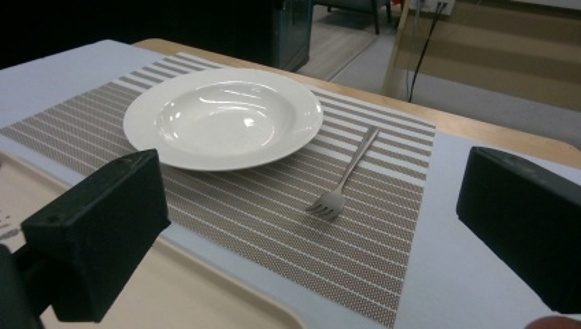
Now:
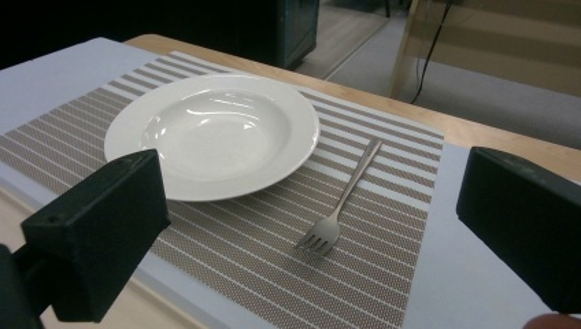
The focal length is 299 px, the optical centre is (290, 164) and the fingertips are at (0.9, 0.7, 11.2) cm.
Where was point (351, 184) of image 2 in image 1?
[352, 164]
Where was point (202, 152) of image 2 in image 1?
[213, 134]
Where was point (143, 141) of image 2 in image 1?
[158, 123]
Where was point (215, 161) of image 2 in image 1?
[225, 141]
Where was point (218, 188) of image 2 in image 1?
[225, 162]
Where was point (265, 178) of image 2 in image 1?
[270, 156]
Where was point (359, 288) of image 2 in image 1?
[364, 248]
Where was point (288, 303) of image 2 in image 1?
[300, 261]
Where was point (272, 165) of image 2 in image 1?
[277, 146]
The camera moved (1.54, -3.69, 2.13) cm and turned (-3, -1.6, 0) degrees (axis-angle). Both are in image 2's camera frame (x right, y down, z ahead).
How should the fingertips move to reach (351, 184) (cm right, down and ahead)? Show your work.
Same point in image 1: (352, 164)
Lens distortion: small
With the camera's turn undone = (352, 164) rotated by (3, 1.6, 0) degrees = (361, 148)
Disparity in y = 148 - 184 = -36 px
Pixels from centre = 148 - 164 = -16 px
Depth = (focal length * move down - pixels from centre * move ahead) / disparity = (299 * (-3.69) - (-16) * 2.13) / (-36) = (-1103.31 - (-34.08)) / (-36) = -1069.23 / (-36) = 29.7 cm
Right of the camera = (x - centre x) * depth / focal length = (351 - 290) * 29.7 / 299 = 6.1 cm
Down from the camera = (y - centre y) * depth / focal length = (184 - 164) * 29.7 / 299 = 2.0 cm
Offset = (right, down, depth) - fingertips = (6.1, 2.0, 29.7) - (0.9, 0.7, 11.2) = (5.2, 1.3, 18.5) cm
Would closing now pinch that exact spot? no
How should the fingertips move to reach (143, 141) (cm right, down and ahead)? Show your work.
Same point in image 1: (158, 123)
Lens distortion: small
With the camera's turn undone = (158, 123) rotated by (3, 1.6, 0) degrees = (167, 108)
Disparity in y = 108 - 141 = -33 px
Pixels from centre = 108 - 164 = -56 px
Depth = (focal length * move down - pixels from centre * move ahead) / disparity = (299 * (-3.69) - (-56) * 2.13) / (-33) = (-1103.31 - (-119.28)) / (-33) = -984.03 / (-33) = 29.8 cm
Right of the camera = (x - centre x) * depth / focal length = (143 - 290) * 29.8 / 299 = -14.7 cm
Down from the camera = (y - centre y) * depth / focal length = (141 - 164) * 29.8 / 299 = -2.3 cm
Offset = (right, down, depth) - fingertips = (-14.7, -2.3, 29.8) - (0.9, 0.7, 11.2) = (-15.6, -3.0, 18.6) cm
Would closing now pinch that exact spot? no
